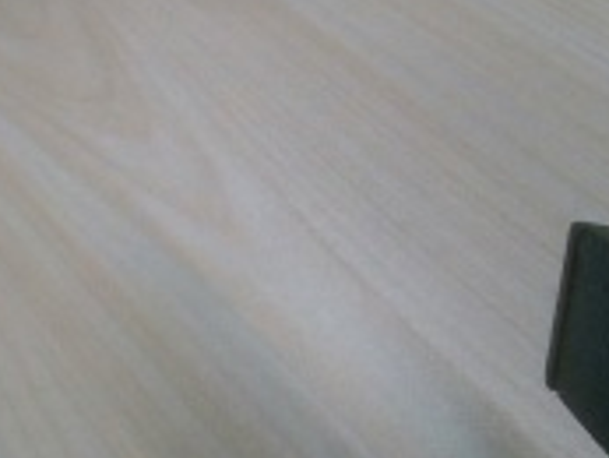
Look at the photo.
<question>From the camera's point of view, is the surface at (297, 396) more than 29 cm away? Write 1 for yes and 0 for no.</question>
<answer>0</answer>
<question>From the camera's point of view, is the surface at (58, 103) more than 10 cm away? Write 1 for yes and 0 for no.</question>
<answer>1</answer>
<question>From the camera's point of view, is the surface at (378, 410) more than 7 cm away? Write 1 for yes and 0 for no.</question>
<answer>1</answer>
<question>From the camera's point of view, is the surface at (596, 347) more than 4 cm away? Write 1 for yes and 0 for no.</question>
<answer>1</answer>
